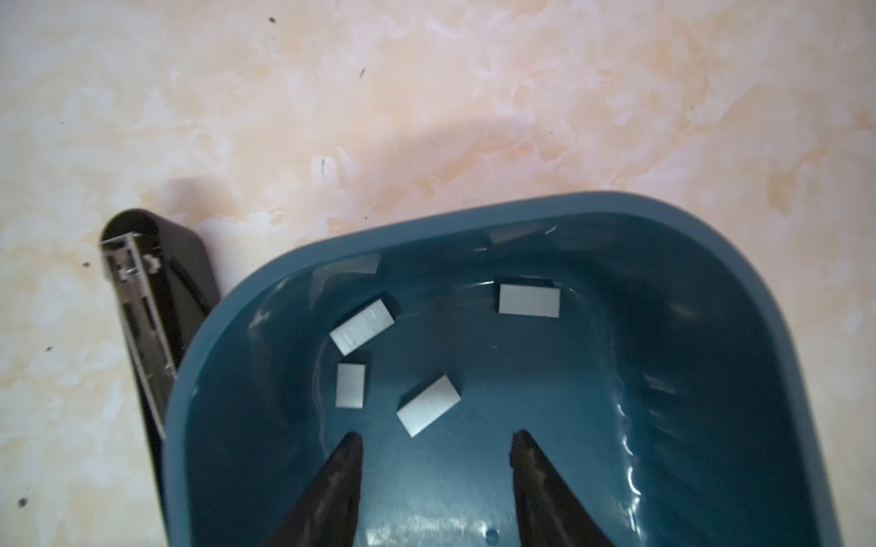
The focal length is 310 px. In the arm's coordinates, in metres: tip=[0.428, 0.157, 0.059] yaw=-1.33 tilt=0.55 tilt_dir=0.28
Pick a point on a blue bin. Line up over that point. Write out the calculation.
Blue bin: pixel (652, 388)
Where the gripper would land: (434, 404)
Gap right in the image ≈ 0.093 m
Gap up in the image ≈ 0.008 m
Image right, in the arm's axes = (cos(yaw), sin(yaw)) = (cos(-1.33), sin(-1.33)) = (0.238, -0.971)
Image up, in the arm's axes = (-sin(yaw), cos(yaw)) = (0.971, 0.238)
Move = gap right × image right + gap up × image up = 0.093 × (0.238, -0.971) + 0.008 × (0.971, 0.238) = (0.030, -0.088) m
New position = tip + move = (0.428, 0.157) + (0.030, -0.088) = (0.458, 0.069) m
Length of the move = √(0.030² + (-0.088)²) = 0.093 m
Lined up before moving (within 0.02 m)? 0.093 ≥ 0.02, so no
